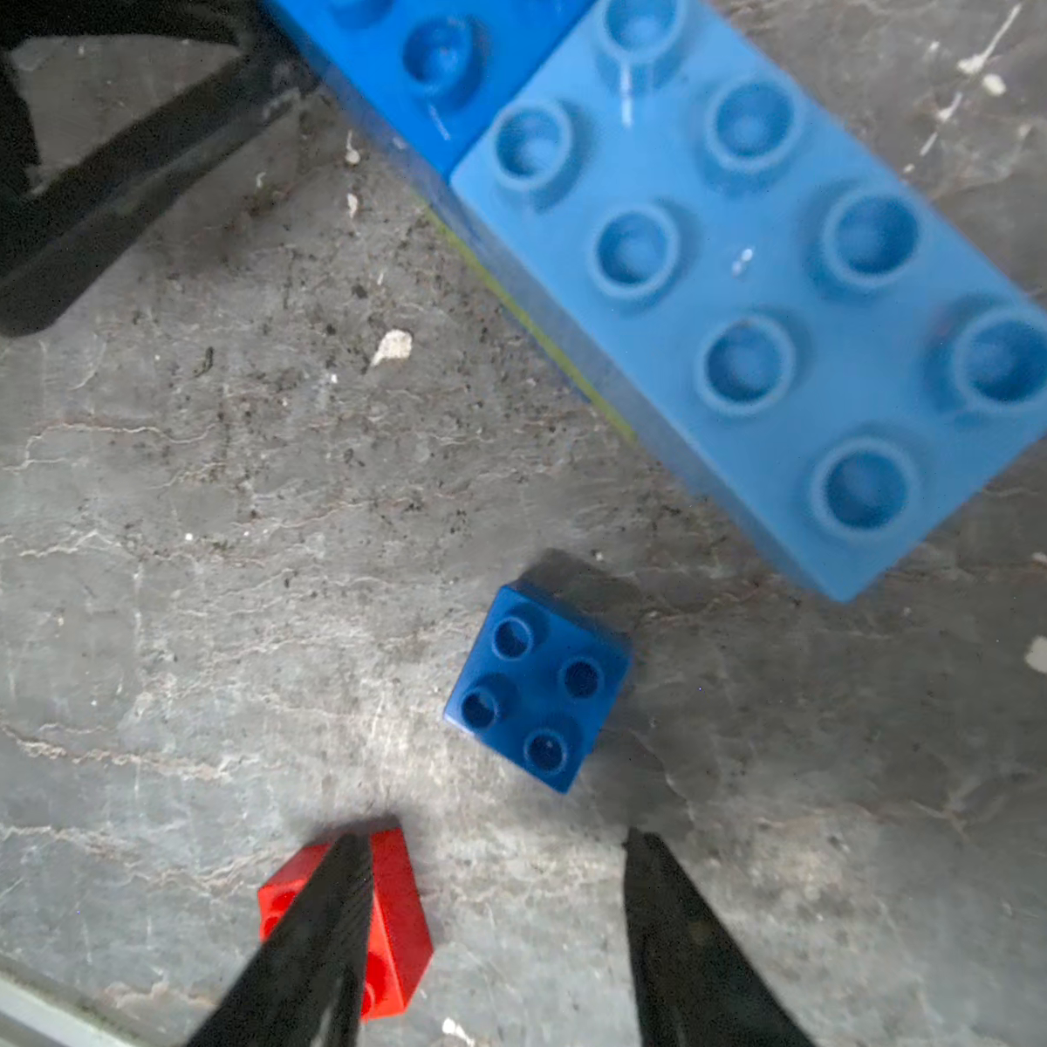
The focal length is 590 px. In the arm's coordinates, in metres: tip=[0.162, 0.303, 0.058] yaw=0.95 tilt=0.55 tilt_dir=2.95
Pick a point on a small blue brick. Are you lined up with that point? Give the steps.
Small blue brick: pixel (544, 674)
Where the gripper would land: (542, 790)
Offset right in the image: about 0.000 m
Offset up in the image: about 0.022 m
Image right, in the arm's axes = (cos(yaw), sin(yaw)) = (cos(0.95), sin(0.95)) = (0.582, 0.813)
Image up, in the arm's axes = (-sin(yaw), cos(yaw)) = (-0.813, 0.582)
Move = offset right * image right + offset up * image up = 0.000 * (0.582, 0.813) + 0.022 * (-0.813, 0.582) = (-0.018, 0.013) m
Target = tip + move = (0.162, 0.303) + (-0.018, 0.013) = (0.144, 0.316) m
Length of the move = sqrt((-0.018)^2 + 0.013^2) = 0.022 m
Lined up (within 0.02 m)? 0.022 >= 0.02, so no
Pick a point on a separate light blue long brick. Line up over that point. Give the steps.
Separate light blue long brick: pixel (811, 346)
Where the gripper would land: (542, 790)
Offset right in the image: about 0.038 m
Offset up in the image: about 0.067 m
Image right, in the arm's axes = (cos(yaw), sin(yaw)) = (cos(0.95), sin(0.95)) = (0.582, 0.813)
Image up, in the arm's axes = (-sin(yaw), cos(yaw)) = (-0.813, 0.582)
Move = offset right * image right + offset up * image up = 0.038 * (0.582, 0.813) + 0.067 * (-0.813, 0.582) = (-0.032, 0.070) m
Target = tip + move = (0.162, 0.303) + (-0.032, 0.070) = (0.130, 0.373) m
Length of the move = sqrt((-0.032)^2 + 0.070^2) = 0.077 m
Lined up to begin with (within 0.02 m)? 0.077 >= 0.02, so no
